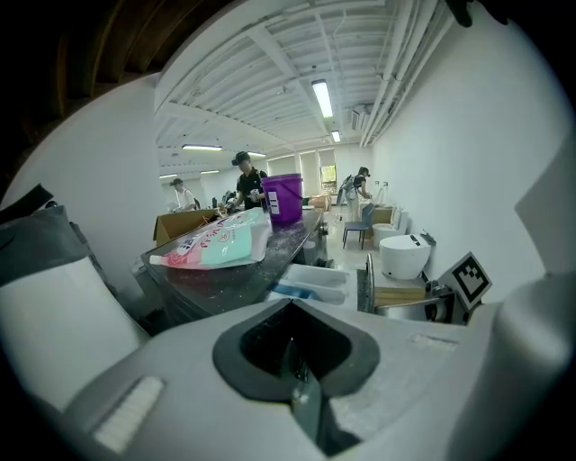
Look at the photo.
Estimate the camera's range to point (263,128).
1: 1.62m
2: 3.10m
3: 5.96m
4: 11.45m
Answer:
2
what depth is point (391,198) at
1: 1.60m
2: 2.69m
Answer:
2
Depth to point (393,197), please.
1: 2.57m
2: 3.99m
Answer:
1
distance point (379,229) and point (255,141)
1: 4.37m
2: 2.36m
Answer:
1
Tell me whether point (367,116) is closer to the camera than point (255,141).
1: Yes
2: No
Answer:
1
Please compare point (379,229) and point (293,169) and say which is nearer to the camera.
1: point (379,229)
2: point (293,169)
Answer:
1
